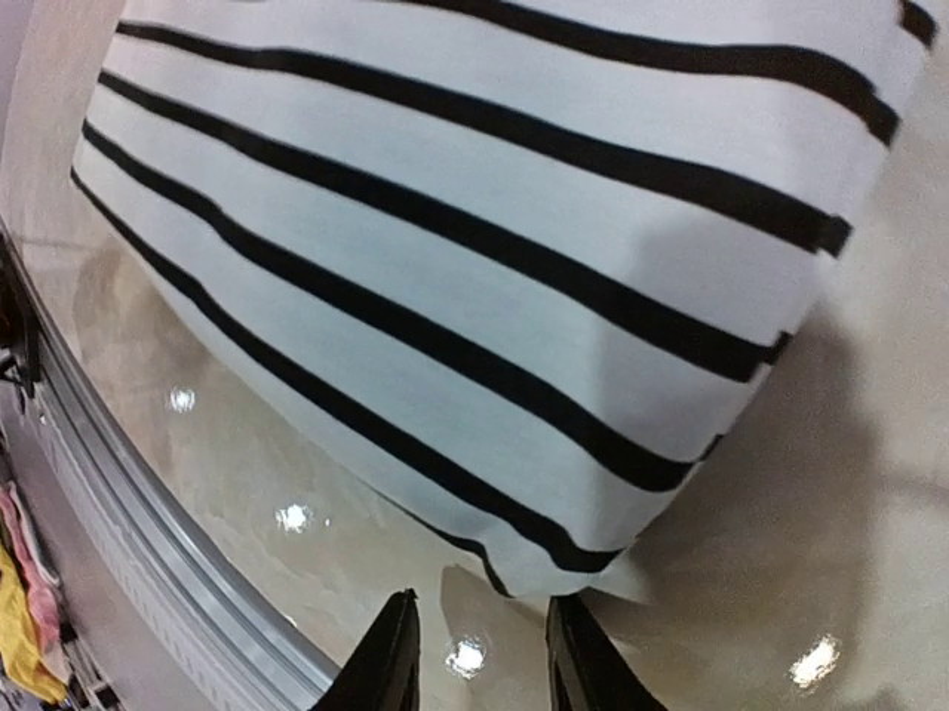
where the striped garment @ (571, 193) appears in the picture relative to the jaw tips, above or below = above
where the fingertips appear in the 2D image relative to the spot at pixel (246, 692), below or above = above
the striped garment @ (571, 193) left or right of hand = right
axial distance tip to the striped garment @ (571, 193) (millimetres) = 13
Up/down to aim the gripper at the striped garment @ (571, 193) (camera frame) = up
